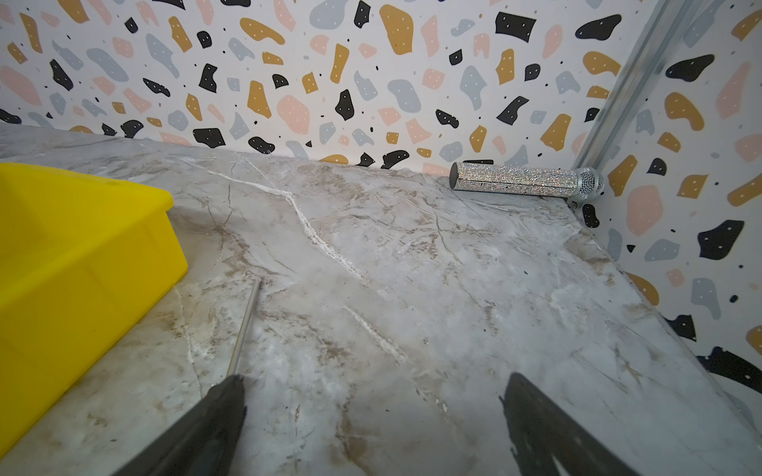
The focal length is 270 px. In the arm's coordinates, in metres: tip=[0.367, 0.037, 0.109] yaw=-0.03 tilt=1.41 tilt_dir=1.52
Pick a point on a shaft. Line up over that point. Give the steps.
Shaft: pixel (245, 326)
Going straight down, the gripper lands at: (359, 475)
Offset right in the image ≈ -0.093 m
Offset up in the image ≈ 0.082 m
Image right, in the arm's axes = (cos(yaw), sin(yaw)) = (cos(-0.03), sin(-0.03)) = (1.000, -0.030)
Image up, in the arm's axes = (-sin(yaw), cos(yaw)) = (0.030, 1.000)
Move = offset right * image right + offset up * image up = -0.093 * (1.000, -0.030) + 0.082 * (0.030, 1.000) = (-0.091, 0.085) m
New position = tip + move = (0.367, 0.037) + (-0.091, 0.085) = (0.276, 0.122) m
Distance to move = sqrt((-0.091)^2 + 0.085^2) = 0.125 m
Lined up already (within 0.02 m)? 0.125 >= 0.02, so no
